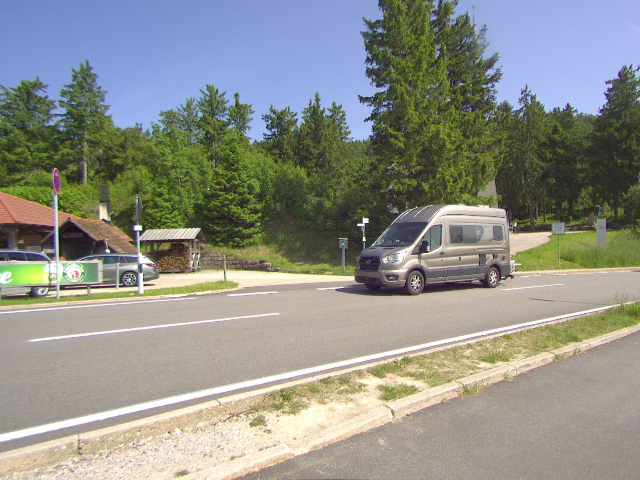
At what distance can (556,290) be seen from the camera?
11.6 meters

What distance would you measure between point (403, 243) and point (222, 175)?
21.6 m

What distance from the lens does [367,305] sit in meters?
8.72

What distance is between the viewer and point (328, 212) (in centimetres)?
3139

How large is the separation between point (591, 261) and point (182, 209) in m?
31.5

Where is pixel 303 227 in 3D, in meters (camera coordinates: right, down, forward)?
(-1.22, -0.93, 30.50)

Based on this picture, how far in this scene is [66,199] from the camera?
37.0 meters

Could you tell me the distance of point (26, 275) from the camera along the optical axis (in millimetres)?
9742

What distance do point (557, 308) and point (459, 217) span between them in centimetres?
448

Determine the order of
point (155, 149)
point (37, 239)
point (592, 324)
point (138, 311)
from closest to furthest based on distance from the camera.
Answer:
point (592, 324), point (138, 311), point (37, 239), point (155, 149)

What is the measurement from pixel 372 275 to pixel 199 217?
21.3 metres

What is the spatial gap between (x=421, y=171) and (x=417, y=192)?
135 cm

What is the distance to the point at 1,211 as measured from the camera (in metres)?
24.9

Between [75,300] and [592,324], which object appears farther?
[75,300]

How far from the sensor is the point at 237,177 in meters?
31.5

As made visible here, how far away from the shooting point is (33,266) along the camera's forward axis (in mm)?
9849

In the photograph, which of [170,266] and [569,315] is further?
[170,266]

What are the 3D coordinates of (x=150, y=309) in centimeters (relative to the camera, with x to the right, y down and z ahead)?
(-347, 136, 819)

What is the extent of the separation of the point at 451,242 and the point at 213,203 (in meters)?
21.1

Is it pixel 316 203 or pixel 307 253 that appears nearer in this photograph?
pixel 307 253

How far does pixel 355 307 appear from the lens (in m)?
8.50

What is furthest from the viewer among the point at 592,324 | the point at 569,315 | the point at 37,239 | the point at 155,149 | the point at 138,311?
the point at 155,149

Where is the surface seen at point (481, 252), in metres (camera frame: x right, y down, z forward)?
(5.30, 0.38, 12.73)
